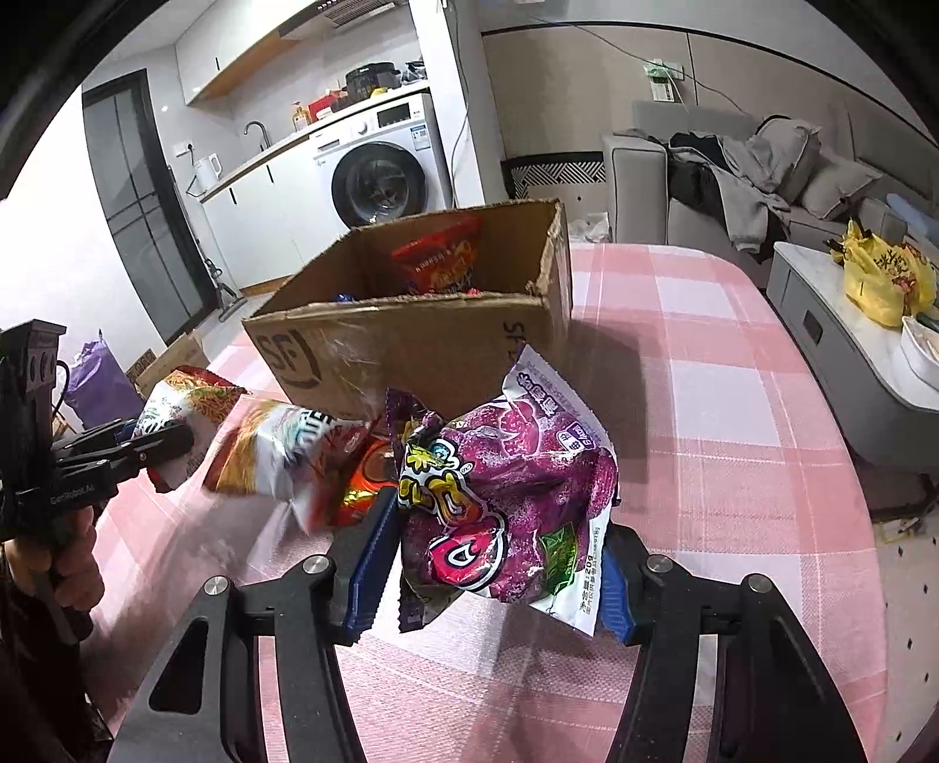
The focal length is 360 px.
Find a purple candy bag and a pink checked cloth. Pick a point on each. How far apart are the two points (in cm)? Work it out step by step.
Purple candy bag: at (506, 491), depth ≈ 10.1 cm
Pink checked cloth: at (738, 478), depth ≈ 18.5 cm
Gap in the image plane ≈ 15.5 cm
Depth gap = 18.5 - 10.1 = 8.4 cm
Total distance = √(gap in the image plane² + depth gap²) = √(15.5² + 8.4²) = 17.6 cm
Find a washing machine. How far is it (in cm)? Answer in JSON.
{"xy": [380, 162], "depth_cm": 147.9}
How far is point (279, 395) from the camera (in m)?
0.34
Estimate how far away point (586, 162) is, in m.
1.72
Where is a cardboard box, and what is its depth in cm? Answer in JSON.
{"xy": [448, 348], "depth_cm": 18.0}
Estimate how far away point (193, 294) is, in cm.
201.3
